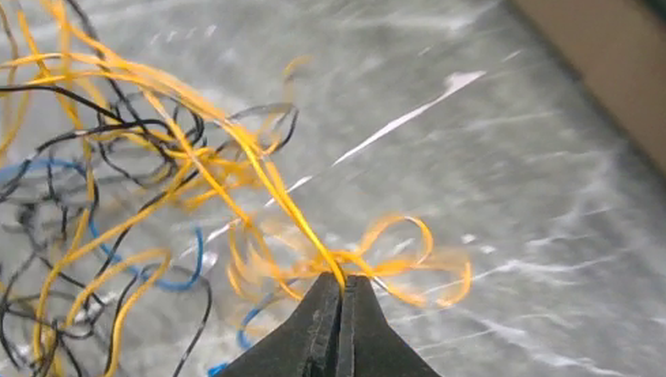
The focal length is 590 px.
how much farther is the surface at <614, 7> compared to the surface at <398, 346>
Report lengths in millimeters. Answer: About 174 millimetres further away.
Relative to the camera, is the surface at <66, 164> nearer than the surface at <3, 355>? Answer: no
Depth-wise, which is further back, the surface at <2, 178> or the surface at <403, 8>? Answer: the surface at <403, 8>
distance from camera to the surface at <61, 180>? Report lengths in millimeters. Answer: 279 millimetres or so.
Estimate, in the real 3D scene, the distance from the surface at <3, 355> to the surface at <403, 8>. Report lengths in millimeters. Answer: Around 262 millimetres, point to point.
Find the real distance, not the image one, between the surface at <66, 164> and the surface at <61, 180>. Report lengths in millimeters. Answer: Straight line: 9 millimetres.
